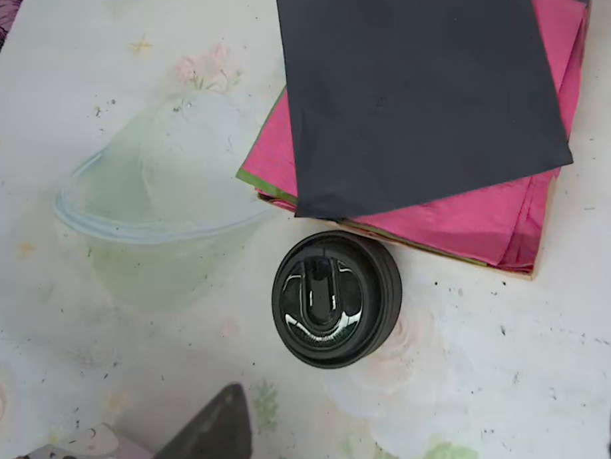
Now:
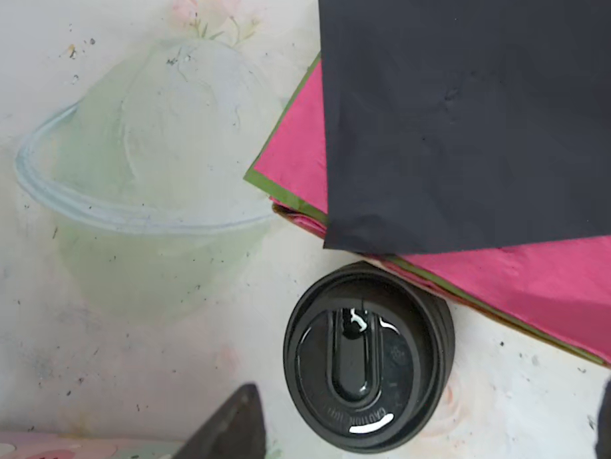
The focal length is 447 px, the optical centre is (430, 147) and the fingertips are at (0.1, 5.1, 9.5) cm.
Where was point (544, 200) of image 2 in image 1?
[447, 166]
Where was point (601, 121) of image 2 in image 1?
[481, 108]
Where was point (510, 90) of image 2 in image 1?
[419, 95]
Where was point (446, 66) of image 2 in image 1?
[375, 83]
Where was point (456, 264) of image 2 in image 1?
[390, 218]
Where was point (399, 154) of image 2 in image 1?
[345, 148]
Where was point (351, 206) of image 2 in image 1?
[314, 189]
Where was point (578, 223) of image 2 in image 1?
[470, 178]
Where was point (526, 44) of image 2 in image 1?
[428, 62]
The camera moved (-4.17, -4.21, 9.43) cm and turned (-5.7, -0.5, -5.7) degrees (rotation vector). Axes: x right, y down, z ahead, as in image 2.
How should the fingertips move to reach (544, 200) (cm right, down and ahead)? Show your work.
Same point in image 1: (447, 166)
Lens distortion: small
Corrected for the turn = (447, 166) rotated by (5.7, 0.5, 5.7) degrees = (451, 123)
Parallax in x = 451 − 544 = -93 px
Pixels from centre = 451 − 430 = 21 px
Depth = (focal length × move right − pixels from centre × move ahead) / parallax = (447 × (-4.17) − 21 × 9.43) / (-93) = (-1863.99 − 198.03) / (-93) = -2062.02 / (-93) = 22.2 cm
Right of the camera ≈ 5.7 cm
Down from the camera ≈ 2.4 cm
Offset = (right, down, depth) − fingertips = (5.7, 2.4, 22.2) − (0.1, 5.1, 9.5) = (5.6, -2.7, 12.7) cm
If I closed now, would that point be between the fingertips? no
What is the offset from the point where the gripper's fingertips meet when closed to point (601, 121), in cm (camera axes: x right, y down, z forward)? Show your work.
Same point in image 1: (481, 108)
Lens distortion: small
Corrected for the turn = (481, 108) rotated by (5.7, 0.5, 5.7) degrees = (492, 68)
Parallax in x = 492 − 601 = -109 px
Pixels from centre = 492 − 430 = 62 px
Depth = (focal length × move right − pixels from centre × move ahead) / parallax = (447 × (-4.17) − 62 × 9.43) / (-109) = (-1863.99 − 584.66) / (-109) = -2448.65 / (-109) = 22.5 cm
Right of the camera = (x − centre x) × depth / focal length = (601 − 430) × 22.5 / 447 = 8.6 cm
Down from the camera = (y − centre y) × depth / focal length = (121 − 147) × 22.5 / 447 = -1.3 cm
Offset = (right, down, depth) − fingertips = (8.6, -1.3, 22.5) − (0.1, 5.1, 9.5) = (8.5, -6.4, 13.0) cm
If I closed now, would that point be between the fingertips? no
